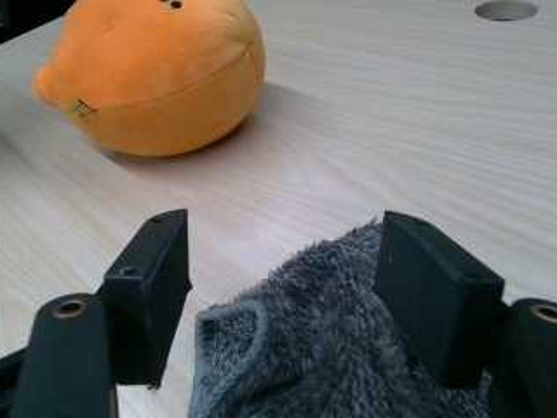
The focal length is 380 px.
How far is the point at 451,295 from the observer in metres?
0.072

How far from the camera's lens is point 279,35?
38.9cm

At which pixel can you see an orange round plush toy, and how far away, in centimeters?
[155, 74], 20.6 centimeters

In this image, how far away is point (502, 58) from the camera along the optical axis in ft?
1.009

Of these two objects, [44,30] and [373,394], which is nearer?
[373,394]

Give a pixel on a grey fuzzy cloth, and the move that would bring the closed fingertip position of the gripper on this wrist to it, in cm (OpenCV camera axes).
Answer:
[314, 347], offset (1.3, 4.2, 2.1)

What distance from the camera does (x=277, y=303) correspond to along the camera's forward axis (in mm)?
149

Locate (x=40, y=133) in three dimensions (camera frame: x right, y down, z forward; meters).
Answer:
(-0.210, -0.067, 0.316)

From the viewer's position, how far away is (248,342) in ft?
0.500

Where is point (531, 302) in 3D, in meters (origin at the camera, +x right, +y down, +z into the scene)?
(0.044, 0.016, 0.070)

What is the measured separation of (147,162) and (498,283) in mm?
243

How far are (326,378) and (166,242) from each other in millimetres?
68

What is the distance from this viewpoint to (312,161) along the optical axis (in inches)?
9.76

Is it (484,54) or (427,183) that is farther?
(484,54)

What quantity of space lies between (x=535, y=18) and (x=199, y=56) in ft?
1.015

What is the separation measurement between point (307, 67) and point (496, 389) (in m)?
0.312

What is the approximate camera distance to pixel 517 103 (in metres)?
0.265

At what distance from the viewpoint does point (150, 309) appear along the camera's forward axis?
0.070 meters
